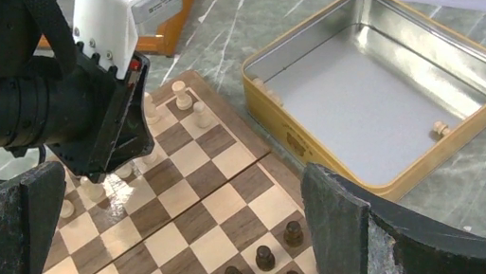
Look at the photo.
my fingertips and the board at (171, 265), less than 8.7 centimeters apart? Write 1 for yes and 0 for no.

0

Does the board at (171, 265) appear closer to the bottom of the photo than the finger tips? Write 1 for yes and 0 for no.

1

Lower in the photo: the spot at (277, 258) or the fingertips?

the spot at (277, 258)

